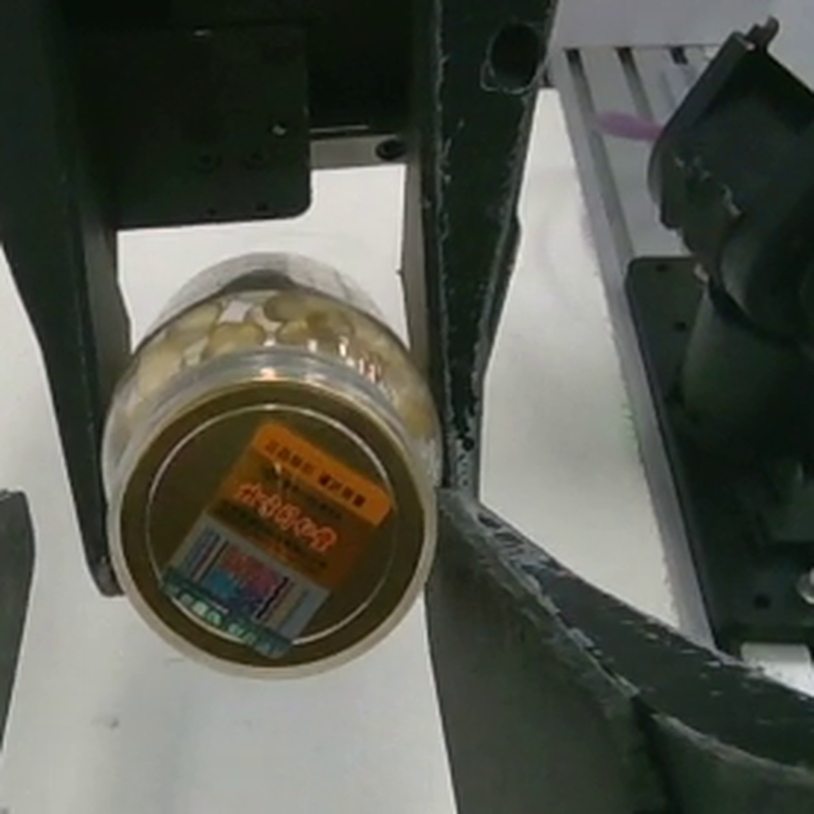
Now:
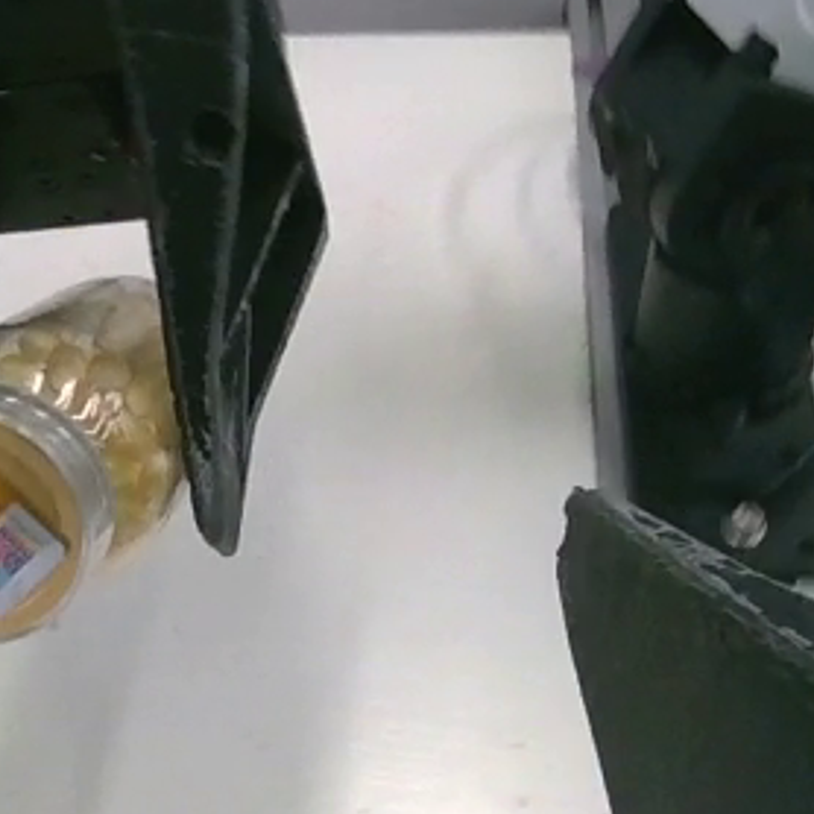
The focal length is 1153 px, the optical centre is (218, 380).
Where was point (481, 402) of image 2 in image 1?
[532, 465]
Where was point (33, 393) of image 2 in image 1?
moved
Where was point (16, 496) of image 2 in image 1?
moved
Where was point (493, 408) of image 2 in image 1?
[545, 471]
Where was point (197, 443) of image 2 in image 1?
moved
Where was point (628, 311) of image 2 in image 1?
[668, 368]
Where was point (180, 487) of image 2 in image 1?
moved
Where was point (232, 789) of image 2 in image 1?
out of view
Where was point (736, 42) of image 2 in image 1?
out of view
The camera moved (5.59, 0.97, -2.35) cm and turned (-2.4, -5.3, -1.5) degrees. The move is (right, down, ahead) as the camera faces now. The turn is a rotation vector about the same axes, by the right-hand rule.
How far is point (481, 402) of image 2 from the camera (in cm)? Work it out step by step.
In image 1: (532, 465)
Lens distortion: small
Corrected for the turn = (532, 465) rotated by (2.4, 5.3, 1.5) degrees = (647, 428)
Disparity in x = 647 - 481 = 166 px
Pixels from centre = 647 - 218 = 429 px
Depth = (focal length * move right - pixels from centre * move ahead) / disparity = (1153 * 5.59 - 429 * (-2.35)) / 166 = (6445.27 - (-1008.15)) / 166 = 7453.42 / 166 = 44.9 cm
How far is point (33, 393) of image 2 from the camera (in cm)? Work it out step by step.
In image 1: it moved, so can't triangulate
Depth by eye ≈ 19.4 cm
